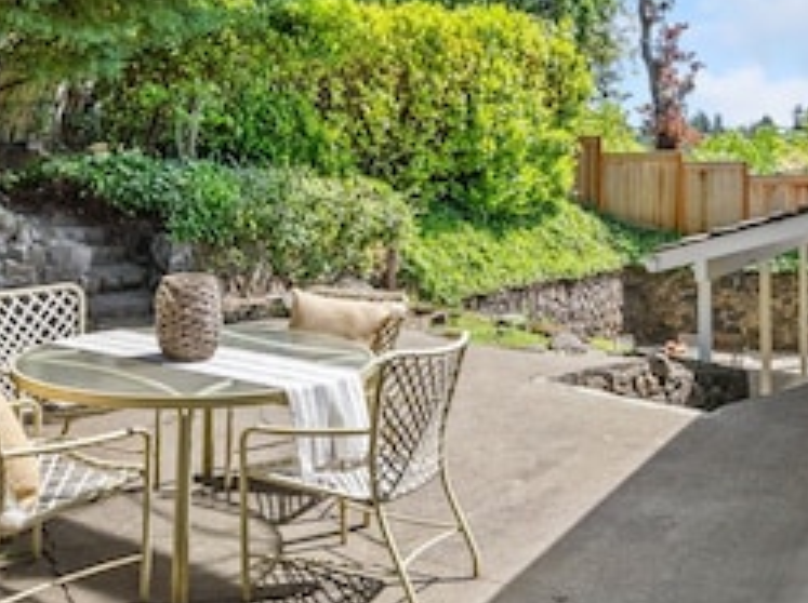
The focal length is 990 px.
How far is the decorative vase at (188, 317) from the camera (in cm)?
353.5
